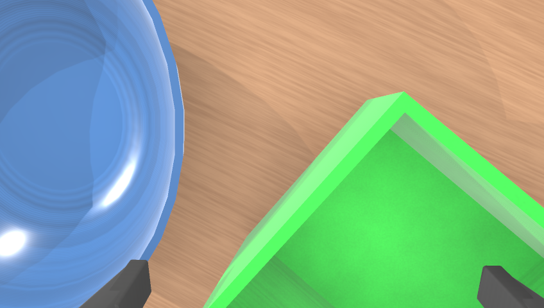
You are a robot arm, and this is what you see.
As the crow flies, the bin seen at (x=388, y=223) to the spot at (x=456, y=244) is 0.030 m.
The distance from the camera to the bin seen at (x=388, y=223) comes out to 0.156 m.
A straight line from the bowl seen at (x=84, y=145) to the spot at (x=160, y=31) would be 0.092 m long.
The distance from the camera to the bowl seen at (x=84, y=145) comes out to 0.173 m.
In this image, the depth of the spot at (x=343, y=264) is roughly 0.162 m.
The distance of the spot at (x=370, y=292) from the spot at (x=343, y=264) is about 0.018 m.
